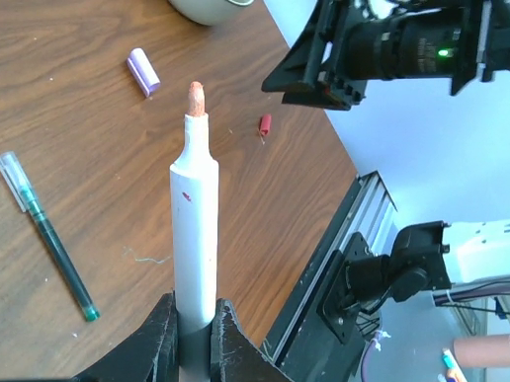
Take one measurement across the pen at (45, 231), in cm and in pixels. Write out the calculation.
Real span ~ 14.2 cm
Edges: (3, 154), (94, 320)
Span in pixels = sqrt((94 - 3)**2 + (320 - 154)**2) = 189 px
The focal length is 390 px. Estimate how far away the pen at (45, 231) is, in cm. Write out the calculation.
Distance from the camera = focal length * real span / span in pixels = 390 * 14.2 / 189 = 29.3 cm
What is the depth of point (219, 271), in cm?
41.3
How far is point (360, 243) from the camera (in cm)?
63.4
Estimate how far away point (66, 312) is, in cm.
29.1
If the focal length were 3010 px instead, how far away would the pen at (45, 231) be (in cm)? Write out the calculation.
Distance from the camera = focal length * real span / span in pixels = 3010 * 14.2 / 189 = 226.1 cm
